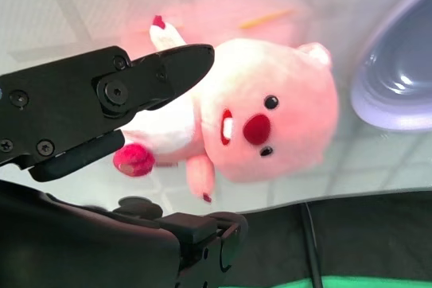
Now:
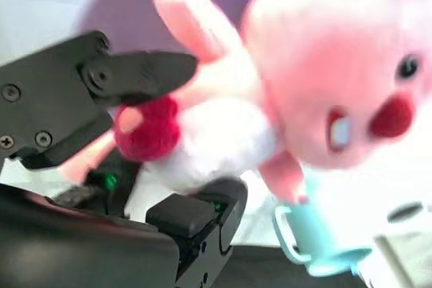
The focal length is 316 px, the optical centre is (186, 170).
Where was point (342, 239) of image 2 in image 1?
out of view
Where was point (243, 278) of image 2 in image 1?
[406, 226]
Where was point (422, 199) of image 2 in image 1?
out of view
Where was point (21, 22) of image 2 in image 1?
[307, 39]
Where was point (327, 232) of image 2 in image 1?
out of view
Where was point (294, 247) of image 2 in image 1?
out of view
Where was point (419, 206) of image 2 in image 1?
out of view
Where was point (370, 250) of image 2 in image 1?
out of view
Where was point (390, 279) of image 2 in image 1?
out of view
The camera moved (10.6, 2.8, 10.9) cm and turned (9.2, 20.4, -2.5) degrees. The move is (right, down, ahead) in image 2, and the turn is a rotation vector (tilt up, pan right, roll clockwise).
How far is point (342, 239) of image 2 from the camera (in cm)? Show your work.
Match in image 1: out of view, so can't triangulate
Depth: about 34.0 cm
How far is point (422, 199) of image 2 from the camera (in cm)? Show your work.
Match in image 1: out of view, so can't triangulate
Depth: about 51.6 cm
